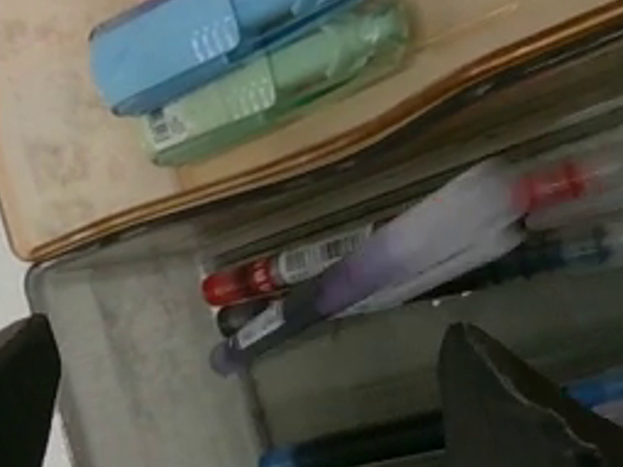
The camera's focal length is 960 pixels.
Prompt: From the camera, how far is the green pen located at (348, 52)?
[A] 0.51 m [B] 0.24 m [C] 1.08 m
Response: B

